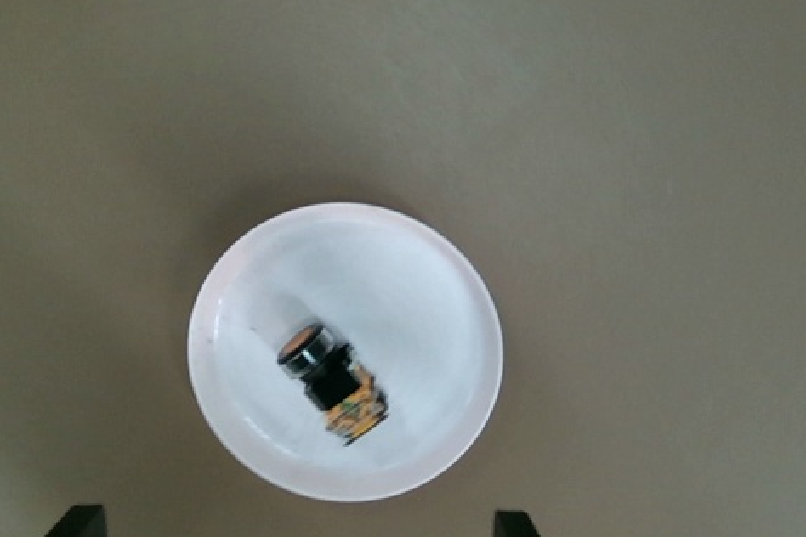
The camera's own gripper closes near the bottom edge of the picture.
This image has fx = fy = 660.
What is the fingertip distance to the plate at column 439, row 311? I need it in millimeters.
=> 234
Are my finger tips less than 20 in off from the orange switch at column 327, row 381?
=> Yep
